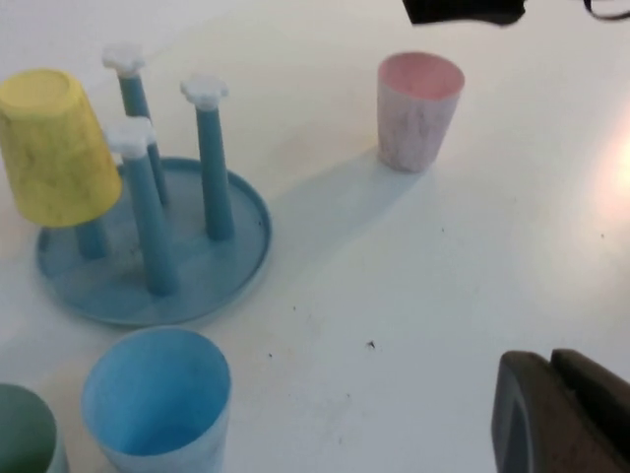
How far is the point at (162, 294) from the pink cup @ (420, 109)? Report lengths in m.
0.258 m or so.
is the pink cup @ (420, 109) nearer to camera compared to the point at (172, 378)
no
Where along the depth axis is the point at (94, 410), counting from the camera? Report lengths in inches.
Approximately 11.4 in.
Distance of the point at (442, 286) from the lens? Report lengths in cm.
That's 46.0 cm.
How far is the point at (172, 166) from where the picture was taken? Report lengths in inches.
20.8 in from the camera.
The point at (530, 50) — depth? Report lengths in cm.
About 72.8 cm.
